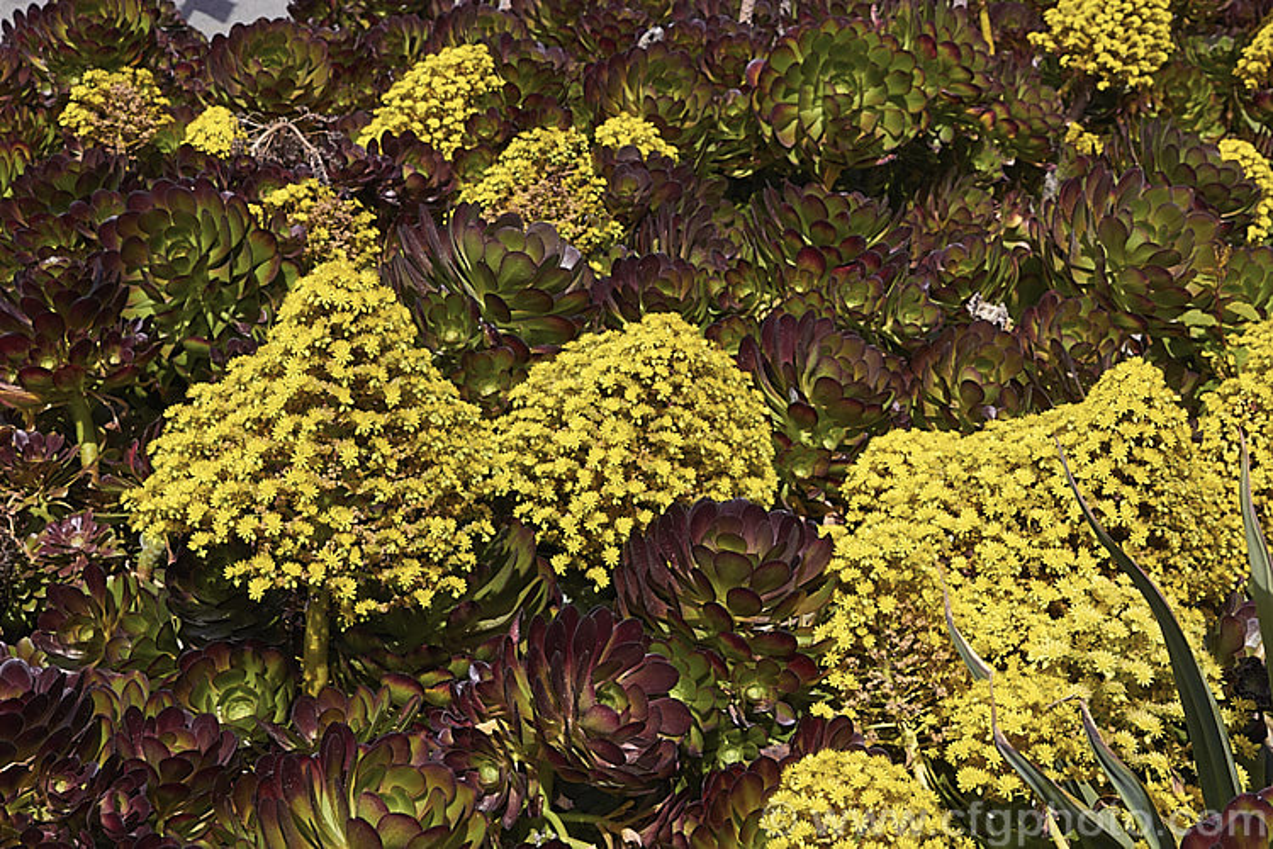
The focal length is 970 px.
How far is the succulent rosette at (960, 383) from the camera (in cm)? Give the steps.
Opposite edges: (910, 367), (1024, 367)
Physical span: about 29.2 cm
Span in the image = 1024 - 910 = 114 px
Depth = focal length * physical span / span in the image = 970 * 29.2 / 114 = 248.5 cm
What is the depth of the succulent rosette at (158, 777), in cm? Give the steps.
Opposite edges: (108, 761), (236, 761)
Physical span: about 21.0 cm
Span in the image = 236 - 108 = 128 px
Depth = focal length * physical span / span in the image = 970 * 21.0 / 128 = 159.1 cm
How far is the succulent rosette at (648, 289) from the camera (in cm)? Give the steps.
Opposite edges: (598, 289), (710, 290)
Physical span: about 28.8 cm
Span in the image = sqrt((710 - 598)^2 + (290 - 289)^2) = 112 px
Depth = focal length * physical span / span in the image = 970 * 28.8 / 112 = 249.4 cm
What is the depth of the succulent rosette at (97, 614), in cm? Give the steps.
Opposite edges: (30, 638), (178, 638)
Physical span: about 29.2 cm
Span in the image = 178 - 30 = 148 px
Depth = focal length * physical span / span in the image = 970 * 29.2 / 148 = 191.4 cm
